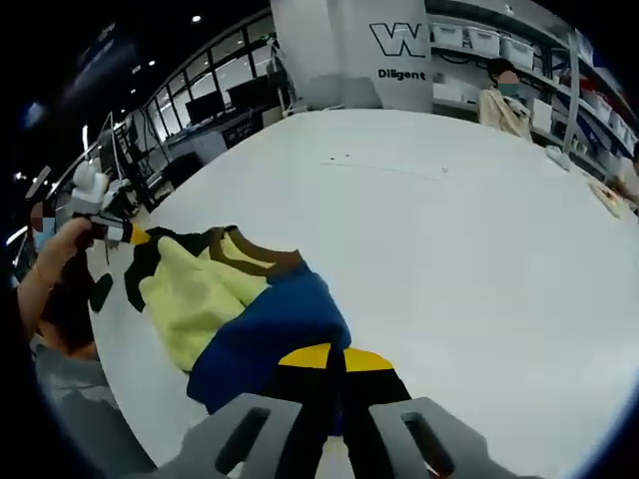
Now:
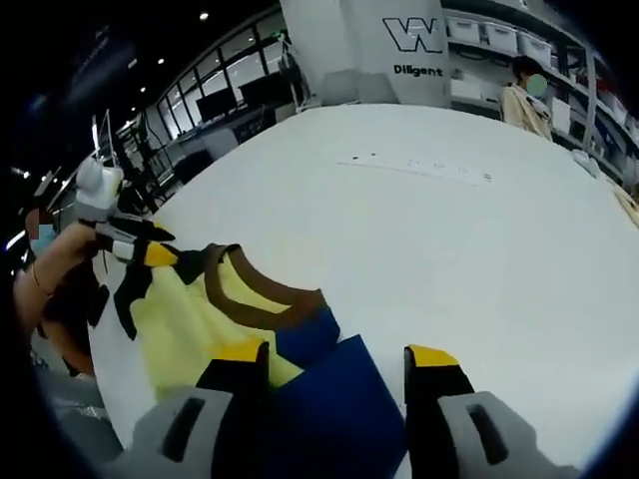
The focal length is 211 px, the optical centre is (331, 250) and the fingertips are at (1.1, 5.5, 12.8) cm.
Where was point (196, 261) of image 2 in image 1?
[200, 242]
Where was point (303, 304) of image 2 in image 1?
[286, 261]
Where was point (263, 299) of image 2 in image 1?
[256, 261]
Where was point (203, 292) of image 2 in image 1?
[208, 259]
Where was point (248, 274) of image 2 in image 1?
[244, 245]
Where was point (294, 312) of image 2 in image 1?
[279, 267]
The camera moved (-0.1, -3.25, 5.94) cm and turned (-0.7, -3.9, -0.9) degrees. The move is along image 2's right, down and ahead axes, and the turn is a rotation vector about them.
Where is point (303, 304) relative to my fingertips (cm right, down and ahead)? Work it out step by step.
Same point in image 1: (286, 261)
Lens distortion: small
Without the rotation = (286, 261) rotated by (0.7, 3.9, 0.9) degrees = (301, 258)
Disparity in y = 258 - 304 = -46 px
Pixels from centre = 258 - 250 = 8 px
Depth = (focal length * move down - pixels from centre * move ahead) / disparity = (211 * (-3.25) - 8 * 5.94) / (-46) = (-685.75 - 47.52) / (-46) = -733.27 / (-46) = 15.9 cm
Right of the camera: about -2.2 cm
Down from the camera: about 4.3 cm
Offset = (right, down, depth) - fingertips = (-2.2, 4.3, 15.9) - (1.1, 5.5, 12.8) = (-3.3, -1.2, 3.1) cm
Is that point where the fingertips would close? no
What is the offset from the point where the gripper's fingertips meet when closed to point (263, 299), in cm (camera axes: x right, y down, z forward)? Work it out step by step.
Same point in image 1: (256, 261)
Lens distortion: small
Without the rotation = (256, 261) rotated by (0.7, 3.9, 0.9) degrees = (272, 257)
Disparity in y = 257 - 299 = -42 px
Pixels from centre = 257 - 250 = 7 px
Depth = (focal length * move down - pixels from centre * move ahead) / disparity = (211 * (-3.25) - 7 * 5.94) / (-42) = (-685.75 - 41.58) / (-42) = -727.33 / (-42) = 17.3 cm
Right of the camera: about -5.9 cm
Down from the camera: about 4.3 cm
Offset = (right, down, depth) - fingertips = (-5.9, 4.3, 17.3) - (1.1, 5.5, 12.8) = (-7.0, -1.2, 4.5) cm
Is that point where the fingertips would close? no
